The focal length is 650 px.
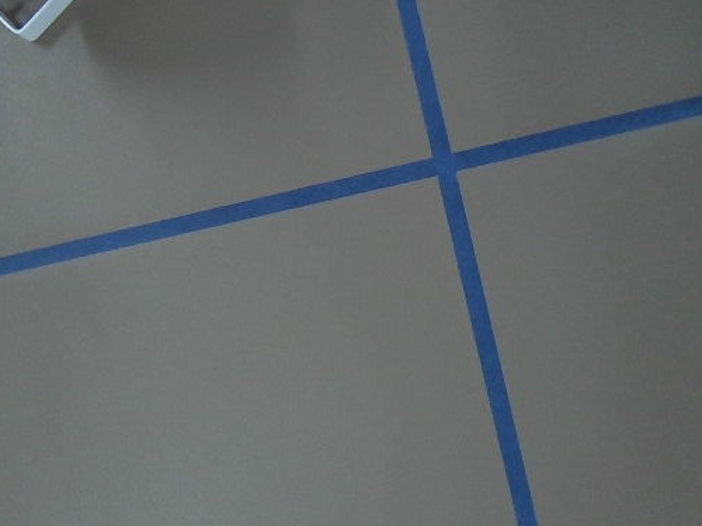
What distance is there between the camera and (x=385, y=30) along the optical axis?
0.341 metres

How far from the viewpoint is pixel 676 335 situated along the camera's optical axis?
33.5 cm

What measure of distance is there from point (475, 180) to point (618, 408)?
0.449ft

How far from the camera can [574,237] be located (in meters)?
0.337

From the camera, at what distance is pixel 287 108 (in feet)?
1.129

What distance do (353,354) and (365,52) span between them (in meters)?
0.158

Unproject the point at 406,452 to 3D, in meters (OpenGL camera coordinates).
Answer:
(0.029, -0.099, -0.343)

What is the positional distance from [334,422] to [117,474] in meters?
0.123

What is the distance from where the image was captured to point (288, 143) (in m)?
0.344

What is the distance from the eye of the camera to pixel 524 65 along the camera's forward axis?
1.108 feet

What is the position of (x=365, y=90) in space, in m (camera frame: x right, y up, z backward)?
(0.008, 0.090, -0.342)

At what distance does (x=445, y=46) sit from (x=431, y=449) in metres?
0.209

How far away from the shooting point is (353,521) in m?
0.345

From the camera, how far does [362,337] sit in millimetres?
343

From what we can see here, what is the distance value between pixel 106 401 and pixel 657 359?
0.949ft

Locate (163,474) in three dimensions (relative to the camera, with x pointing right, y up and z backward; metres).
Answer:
(-0.101, -0.115, -0.350)

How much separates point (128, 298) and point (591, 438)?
0.253 metres

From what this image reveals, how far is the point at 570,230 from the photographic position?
1.107 ft
